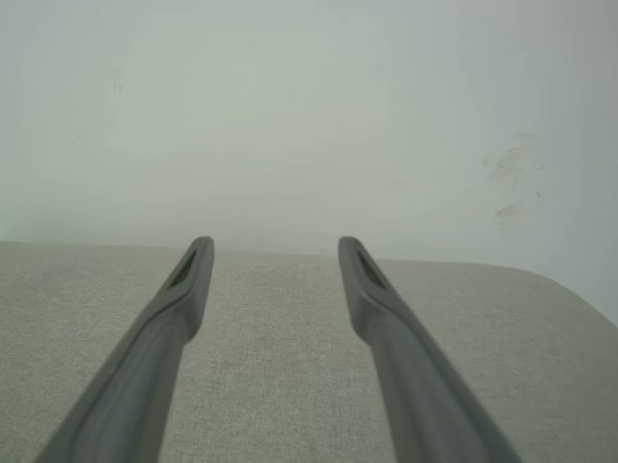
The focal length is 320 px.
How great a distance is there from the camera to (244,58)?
1.779 ft

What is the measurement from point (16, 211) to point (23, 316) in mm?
552

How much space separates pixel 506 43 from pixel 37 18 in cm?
83.6

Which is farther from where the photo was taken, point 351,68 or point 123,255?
point 351,68

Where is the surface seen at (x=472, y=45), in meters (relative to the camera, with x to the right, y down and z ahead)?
(0.268, -0.305, 0.535)

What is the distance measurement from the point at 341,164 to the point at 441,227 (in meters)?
0.24

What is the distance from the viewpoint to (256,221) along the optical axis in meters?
0.66

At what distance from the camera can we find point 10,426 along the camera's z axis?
200 mm

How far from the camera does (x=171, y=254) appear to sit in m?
0.46

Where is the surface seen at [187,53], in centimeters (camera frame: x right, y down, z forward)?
(-21.9, -32.2, 53.9)

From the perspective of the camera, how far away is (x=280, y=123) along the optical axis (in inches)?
22.99

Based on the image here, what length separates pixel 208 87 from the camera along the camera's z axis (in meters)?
0.56

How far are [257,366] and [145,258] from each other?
0.28 m

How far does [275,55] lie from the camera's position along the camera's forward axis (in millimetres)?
541

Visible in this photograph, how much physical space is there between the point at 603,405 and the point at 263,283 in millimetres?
331

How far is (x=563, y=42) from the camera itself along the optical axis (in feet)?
1.74

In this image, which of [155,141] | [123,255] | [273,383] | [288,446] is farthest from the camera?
[155,141]

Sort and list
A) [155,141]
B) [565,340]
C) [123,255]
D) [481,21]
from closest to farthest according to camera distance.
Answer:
[565,340] < [123,255] < [481,21] < [155,141]

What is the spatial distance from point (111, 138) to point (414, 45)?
592 millimetres

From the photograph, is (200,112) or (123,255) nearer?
(123,255)

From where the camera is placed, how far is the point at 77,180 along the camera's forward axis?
633 millimetres

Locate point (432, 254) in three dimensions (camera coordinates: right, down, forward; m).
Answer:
(0.252, 0.047, 0.681)
